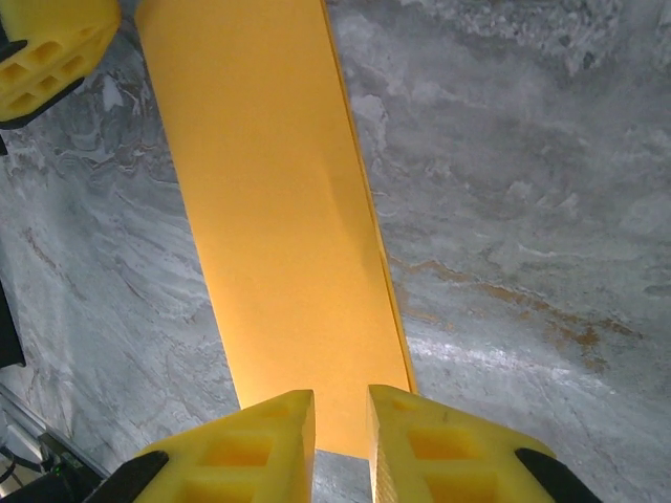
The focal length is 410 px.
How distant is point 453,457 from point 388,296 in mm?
65

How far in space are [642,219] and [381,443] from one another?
0.07 meters

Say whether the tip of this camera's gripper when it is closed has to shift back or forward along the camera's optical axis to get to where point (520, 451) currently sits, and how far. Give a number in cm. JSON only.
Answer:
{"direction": "back", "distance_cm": 3.1}

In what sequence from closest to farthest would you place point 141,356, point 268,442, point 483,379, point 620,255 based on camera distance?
point 268,442
point 620,255
point 483,379
point 141,356

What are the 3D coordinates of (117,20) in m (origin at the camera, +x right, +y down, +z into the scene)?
(-0.079, -0.084, 0.146)

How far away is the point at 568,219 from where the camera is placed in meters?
0.10

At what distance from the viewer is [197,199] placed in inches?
7.40

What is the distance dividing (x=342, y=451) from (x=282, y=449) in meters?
0.11

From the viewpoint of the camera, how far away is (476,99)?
0.341ft

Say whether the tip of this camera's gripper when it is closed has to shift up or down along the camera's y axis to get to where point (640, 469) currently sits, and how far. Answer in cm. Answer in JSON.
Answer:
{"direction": "down", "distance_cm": 1.8}

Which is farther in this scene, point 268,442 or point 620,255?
point 620,255

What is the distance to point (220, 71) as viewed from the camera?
0.525ft

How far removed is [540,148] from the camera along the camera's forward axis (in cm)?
9.7

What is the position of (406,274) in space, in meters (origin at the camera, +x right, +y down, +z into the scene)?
(0.022, 0.007, 0.128)

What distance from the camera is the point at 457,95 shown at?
107 mm

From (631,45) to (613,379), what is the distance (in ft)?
0.25

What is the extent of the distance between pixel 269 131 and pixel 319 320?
2.86 inches

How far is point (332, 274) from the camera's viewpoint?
14.6 cm

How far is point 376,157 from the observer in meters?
0.13

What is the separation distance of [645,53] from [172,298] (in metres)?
0.22

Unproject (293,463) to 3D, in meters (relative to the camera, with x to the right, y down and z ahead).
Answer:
(-0.007, 0.032, 0.061)

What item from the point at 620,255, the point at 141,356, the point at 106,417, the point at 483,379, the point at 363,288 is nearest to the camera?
the point at 620,255

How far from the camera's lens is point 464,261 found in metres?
0.12

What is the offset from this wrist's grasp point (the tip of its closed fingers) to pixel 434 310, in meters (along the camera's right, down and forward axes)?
(0.029, -0.018, 0.031)

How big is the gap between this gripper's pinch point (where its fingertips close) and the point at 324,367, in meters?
0.07

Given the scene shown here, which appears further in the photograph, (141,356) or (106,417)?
(106,417)
